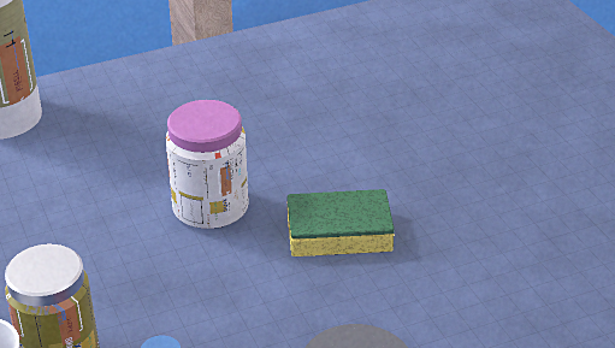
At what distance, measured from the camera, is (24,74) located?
1236 millimetres

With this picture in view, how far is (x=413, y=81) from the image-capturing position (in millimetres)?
1343

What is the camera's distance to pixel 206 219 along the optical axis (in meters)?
1.121

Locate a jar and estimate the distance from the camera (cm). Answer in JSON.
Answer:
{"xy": [53, 317], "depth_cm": 91.1}

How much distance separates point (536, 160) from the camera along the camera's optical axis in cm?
122.1

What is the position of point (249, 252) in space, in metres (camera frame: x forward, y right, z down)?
(1.108, -0.055, 0.074)

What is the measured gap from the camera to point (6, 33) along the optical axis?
1.193m

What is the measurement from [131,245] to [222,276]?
0.100m

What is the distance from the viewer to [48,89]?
133.6 centimetres

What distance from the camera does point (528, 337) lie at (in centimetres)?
101.8

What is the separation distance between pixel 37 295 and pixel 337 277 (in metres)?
0.298

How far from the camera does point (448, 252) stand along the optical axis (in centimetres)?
110.8

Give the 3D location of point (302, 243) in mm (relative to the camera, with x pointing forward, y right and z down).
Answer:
(1091, -5, 65)
